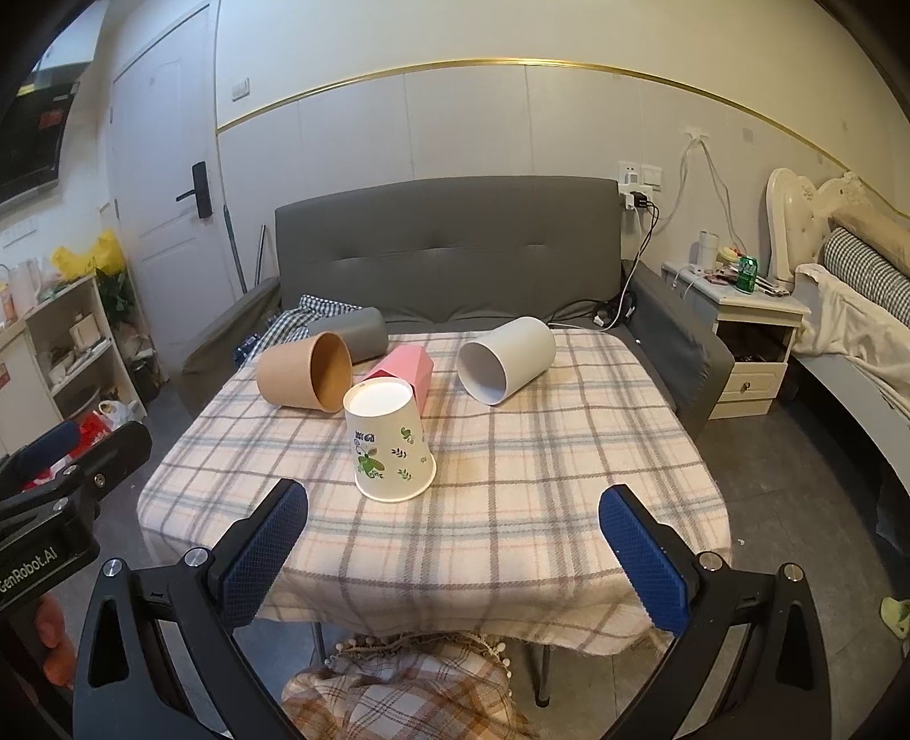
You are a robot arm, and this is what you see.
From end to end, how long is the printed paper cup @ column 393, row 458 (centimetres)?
9.8 centimetres

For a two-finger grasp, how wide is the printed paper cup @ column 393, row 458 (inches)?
2.2 inches

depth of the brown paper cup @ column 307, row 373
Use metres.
0.326 metres

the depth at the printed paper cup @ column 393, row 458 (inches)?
9.8 inches

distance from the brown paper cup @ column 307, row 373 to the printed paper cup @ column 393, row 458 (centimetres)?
14.3 centimetres

